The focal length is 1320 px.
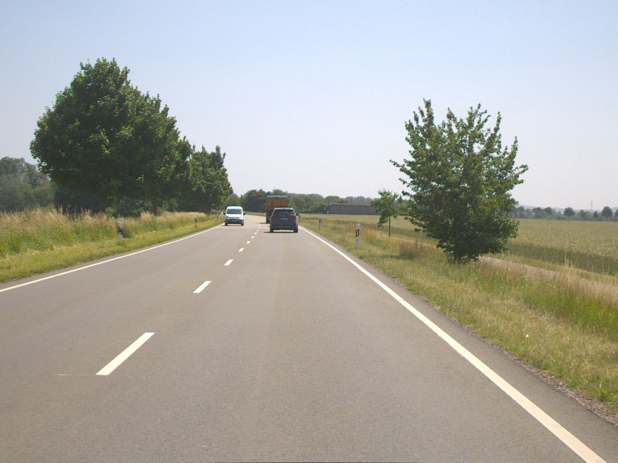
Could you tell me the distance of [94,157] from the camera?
2458 inches

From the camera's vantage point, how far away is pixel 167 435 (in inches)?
356

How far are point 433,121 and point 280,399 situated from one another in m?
36.5

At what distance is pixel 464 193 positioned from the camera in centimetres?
4475

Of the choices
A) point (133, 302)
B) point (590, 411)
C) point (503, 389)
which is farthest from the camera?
point (133, 302)

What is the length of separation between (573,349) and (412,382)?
151 inches

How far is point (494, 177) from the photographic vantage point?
46.2 meters

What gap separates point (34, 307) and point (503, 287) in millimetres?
10647

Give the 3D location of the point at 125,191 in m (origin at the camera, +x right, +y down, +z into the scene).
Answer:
(-8.88, -1.90, 63.98)

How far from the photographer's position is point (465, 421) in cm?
977

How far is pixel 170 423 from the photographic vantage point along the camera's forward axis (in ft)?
31.3

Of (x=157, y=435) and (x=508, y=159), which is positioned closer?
(x=157, y=435)

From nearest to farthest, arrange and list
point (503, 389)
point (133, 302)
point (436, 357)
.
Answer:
point (503, 389)
point (436, 357)
point (133, 302)

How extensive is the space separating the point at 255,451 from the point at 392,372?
4.27 meters

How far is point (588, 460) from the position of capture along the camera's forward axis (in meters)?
8.22

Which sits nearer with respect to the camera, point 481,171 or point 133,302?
point 133,302

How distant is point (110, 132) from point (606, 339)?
48599 millimetres

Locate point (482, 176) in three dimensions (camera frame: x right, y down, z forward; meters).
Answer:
(5.82, -1.84, 44.48)

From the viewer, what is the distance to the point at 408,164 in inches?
1789

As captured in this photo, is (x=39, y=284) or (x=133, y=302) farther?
(x=39, y=284)

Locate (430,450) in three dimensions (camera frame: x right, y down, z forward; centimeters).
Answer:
(78, 140, 851)

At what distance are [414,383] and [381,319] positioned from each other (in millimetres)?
6856

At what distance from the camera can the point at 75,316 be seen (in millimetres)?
18781
